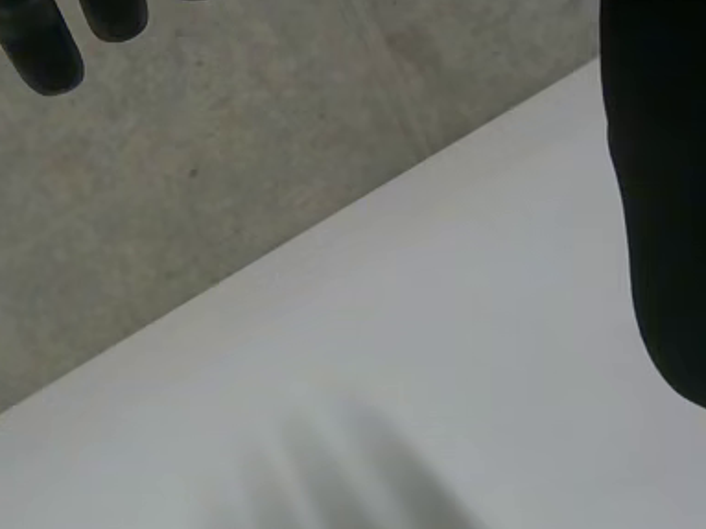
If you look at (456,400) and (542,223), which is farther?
(542,223)

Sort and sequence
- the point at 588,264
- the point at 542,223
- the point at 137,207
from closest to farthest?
the point at 588,264, the point at 542,223, the point at 137,207

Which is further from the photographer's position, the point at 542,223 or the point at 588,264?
the point at 542,223

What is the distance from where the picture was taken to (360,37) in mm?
678

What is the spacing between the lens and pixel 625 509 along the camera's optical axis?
0.223 m

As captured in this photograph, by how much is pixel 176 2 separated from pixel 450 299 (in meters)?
0.388

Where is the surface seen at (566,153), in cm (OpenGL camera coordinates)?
(15.8, 8.2, -53.6)

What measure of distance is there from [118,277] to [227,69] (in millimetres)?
213

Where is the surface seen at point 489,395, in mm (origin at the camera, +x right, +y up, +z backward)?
(58, -56, -310)

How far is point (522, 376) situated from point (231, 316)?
31.0 centimetres

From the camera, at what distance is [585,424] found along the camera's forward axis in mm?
265

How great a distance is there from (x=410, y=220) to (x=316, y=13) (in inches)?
9.02

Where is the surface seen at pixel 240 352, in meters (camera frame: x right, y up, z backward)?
(-0.076, -0.060, -0.491)

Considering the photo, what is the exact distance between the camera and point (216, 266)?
0.681m

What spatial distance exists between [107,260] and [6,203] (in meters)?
0.098

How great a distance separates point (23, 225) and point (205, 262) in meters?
0.162

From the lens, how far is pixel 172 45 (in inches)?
24.79

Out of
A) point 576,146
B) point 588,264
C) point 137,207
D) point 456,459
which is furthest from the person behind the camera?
point 137,207

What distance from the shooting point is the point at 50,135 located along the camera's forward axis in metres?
0.616

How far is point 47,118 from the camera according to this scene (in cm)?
61.2

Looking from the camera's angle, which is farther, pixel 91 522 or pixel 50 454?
pixel 50 454

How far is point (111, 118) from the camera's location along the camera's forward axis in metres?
0.627

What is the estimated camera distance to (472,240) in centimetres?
47.5
